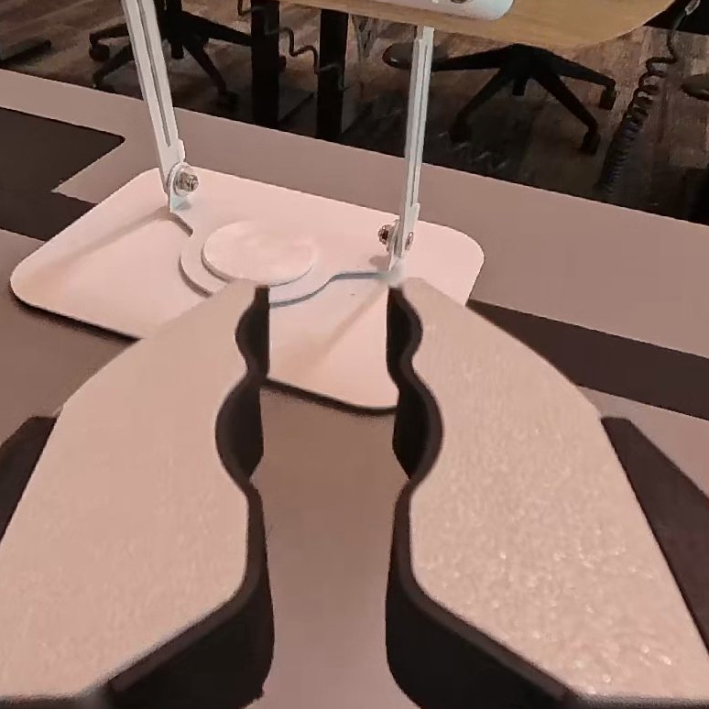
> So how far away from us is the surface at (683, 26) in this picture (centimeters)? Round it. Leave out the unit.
139
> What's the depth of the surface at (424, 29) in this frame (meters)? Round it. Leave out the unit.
0.30
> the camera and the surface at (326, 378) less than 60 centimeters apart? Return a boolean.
True
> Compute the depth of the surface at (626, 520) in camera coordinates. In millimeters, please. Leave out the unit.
81
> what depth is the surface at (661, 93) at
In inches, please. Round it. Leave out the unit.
104
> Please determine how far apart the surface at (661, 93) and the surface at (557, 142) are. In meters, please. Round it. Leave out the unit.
0.68
